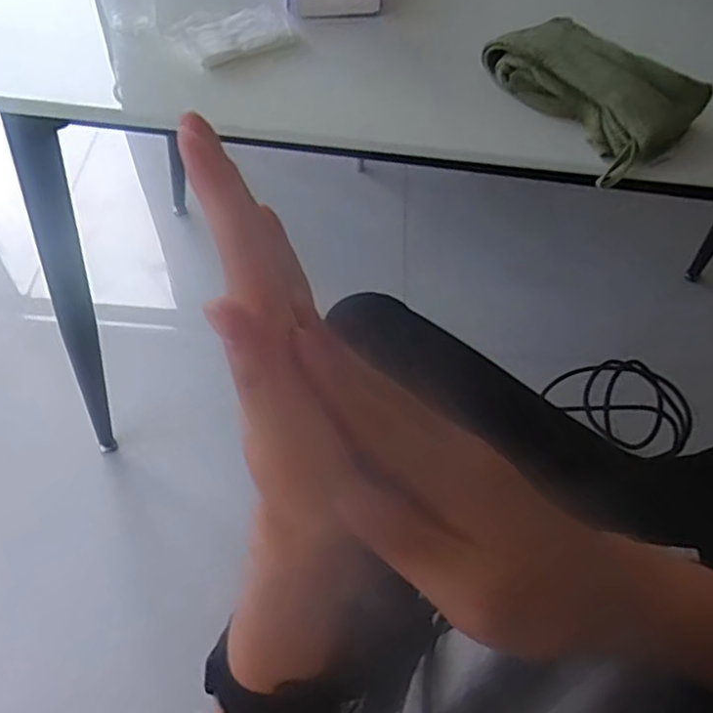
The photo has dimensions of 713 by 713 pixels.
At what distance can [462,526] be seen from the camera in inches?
9.79

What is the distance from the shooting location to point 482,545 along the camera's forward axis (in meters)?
0.25

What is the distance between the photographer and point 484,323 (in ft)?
5.97

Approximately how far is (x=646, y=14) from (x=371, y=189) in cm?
81.1

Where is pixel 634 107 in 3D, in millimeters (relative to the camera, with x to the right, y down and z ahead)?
(240, -215, 573)

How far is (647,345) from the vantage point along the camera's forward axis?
1.54 m

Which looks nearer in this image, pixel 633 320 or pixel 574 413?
pixel 574 413

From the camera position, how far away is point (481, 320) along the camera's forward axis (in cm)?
182.2

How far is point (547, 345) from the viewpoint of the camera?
1.77m

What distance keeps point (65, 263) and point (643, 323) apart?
123.4 cm

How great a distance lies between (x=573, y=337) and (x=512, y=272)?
230mm

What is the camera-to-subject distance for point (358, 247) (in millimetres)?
1800

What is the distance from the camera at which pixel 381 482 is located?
0.25m

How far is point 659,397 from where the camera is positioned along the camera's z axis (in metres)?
0.69

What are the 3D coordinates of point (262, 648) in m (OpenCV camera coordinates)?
(-0.041, 0.126, 0.287)

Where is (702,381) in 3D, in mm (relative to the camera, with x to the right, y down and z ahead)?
(764, 54, 1483)

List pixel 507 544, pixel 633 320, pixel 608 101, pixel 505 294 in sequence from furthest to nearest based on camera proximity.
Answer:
pixel 505 294 > pixel 633 320 > pixel 608 101 > pixel 507 544

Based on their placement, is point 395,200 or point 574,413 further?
point 395,200

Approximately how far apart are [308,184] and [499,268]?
1.800 ft

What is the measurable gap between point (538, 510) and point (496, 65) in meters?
0.50

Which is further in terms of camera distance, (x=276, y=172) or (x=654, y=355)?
(x=276, y=172)

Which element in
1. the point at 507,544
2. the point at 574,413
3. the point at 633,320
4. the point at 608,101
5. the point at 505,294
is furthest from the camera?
the point at 505,294

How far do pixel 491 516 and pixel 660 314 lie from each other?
136.2 cm
